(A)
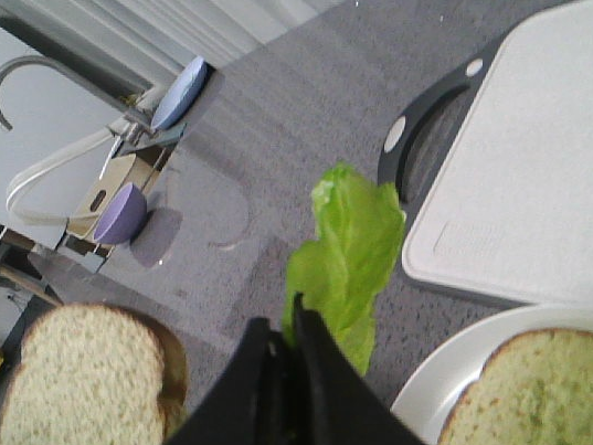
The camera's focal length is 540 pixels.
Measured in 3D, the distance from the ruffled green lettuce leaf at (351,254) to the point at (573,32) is 34.6 cm.
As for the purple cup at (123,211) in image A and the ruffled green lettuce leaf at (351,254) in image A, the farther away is the purple cup.
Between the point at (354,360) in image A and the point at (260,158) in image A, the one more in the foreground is the point at (354,360) in image A.
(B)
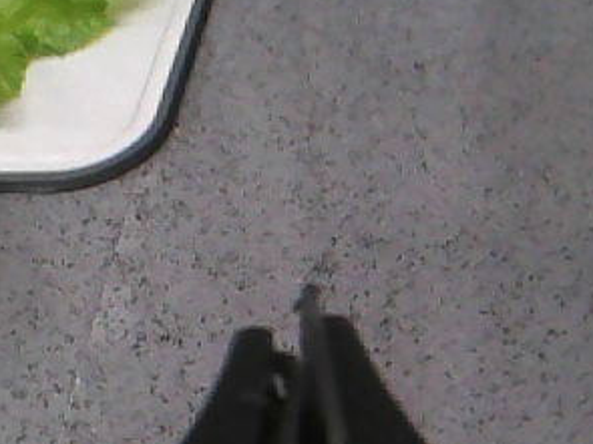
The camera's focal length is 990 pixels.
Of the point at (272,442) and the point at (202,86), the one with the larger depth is the point at (202,86).
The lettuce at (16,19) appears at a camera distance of 49.6 cm.
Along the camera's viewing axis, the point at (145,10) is 51.1 cm out.
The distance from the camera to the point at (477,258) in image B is 37.7 cm.
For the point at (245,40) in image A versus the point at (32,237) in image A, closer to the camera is the point at (245,40) in image A.
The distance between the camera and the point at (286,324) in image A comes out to 11.0 cm.
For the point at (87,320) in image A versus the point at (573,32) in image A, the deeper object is the point at (573,32) in image A.
